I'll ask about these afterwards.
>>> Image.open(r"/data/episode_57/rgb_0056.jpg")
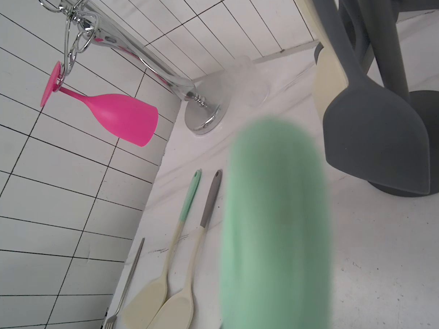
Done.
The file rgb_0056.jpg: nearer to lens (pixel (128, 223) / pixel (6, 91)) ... pixel (6, 91)
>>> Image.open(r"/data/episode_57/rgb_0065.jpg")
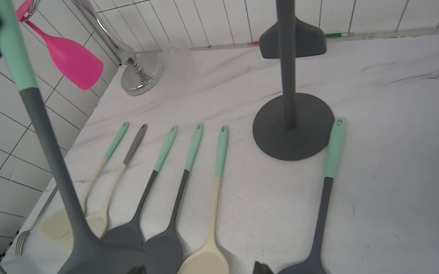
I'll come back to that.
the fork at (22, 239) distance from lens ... 18.8 inches
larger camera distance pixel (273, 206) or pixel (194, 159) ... pixel (194, 159)
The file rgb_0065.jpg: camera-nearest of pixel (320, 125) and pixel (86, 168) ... pixel (320, 125)
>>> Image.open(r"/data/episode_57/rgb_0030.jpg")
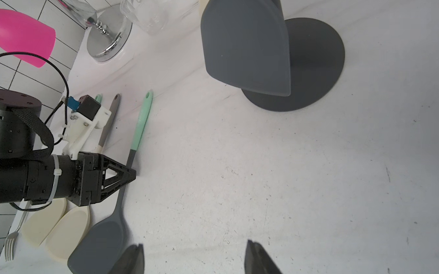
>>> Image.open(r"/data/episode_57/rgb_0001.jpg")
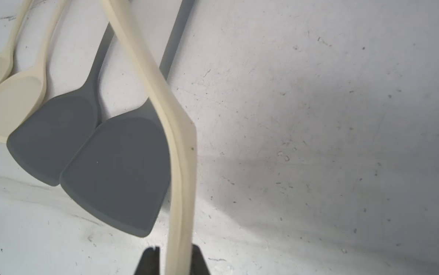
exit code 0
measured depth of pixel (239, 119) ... 8.1 inches
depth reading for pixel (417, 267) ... 6.8 inches
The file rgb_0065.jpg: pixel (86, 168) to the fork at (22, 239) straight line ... 9.0 inches
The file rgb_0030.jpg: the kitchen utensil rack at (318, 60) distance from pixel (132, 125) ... 13.2 inches
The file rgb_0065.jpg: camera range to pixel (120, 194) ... 18.2 inches
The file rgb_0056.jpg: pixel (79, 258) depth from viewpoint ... 26.6 inches
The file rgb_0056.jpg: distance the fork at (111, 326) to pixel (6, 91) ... 20.8 inches
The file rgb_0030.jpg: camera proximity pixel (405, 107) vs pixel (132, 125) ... pixel (405, 107)
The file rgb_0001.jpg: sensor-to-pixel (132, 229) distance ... 7.2 inches
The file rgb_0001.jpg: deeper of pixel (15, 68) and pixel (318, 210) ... pixel (15, 68)
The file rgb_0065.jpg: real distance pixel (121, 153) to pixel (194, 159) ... 8.7 inches
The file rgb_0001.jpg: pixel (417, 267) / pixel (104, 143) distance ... 9.0 inches
